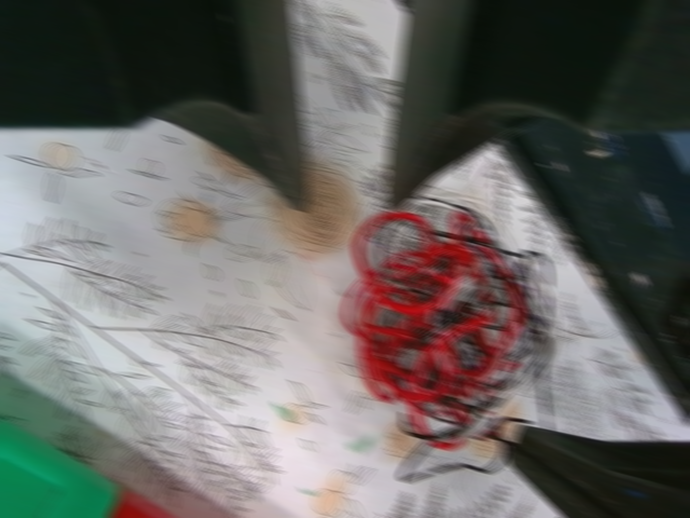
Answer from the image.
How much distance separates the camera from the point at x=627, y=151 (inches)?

11.7in.

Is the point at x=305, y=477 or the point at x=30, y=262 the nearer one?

The point at x=30, y=262.

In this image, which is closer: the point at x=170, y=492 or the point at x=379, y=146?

The point at x=170, y=492.

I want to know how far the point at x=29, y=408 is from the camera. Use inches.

5.4in.

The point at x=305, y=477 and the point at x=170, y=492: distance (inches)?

2.1in.

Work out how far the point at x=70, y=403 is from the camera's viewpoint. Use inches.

5.6in.

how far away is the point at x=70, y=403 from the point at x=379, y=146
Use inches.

6.4in.

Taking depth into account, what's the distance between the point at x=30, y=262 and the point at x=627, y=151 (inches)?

13.8in.

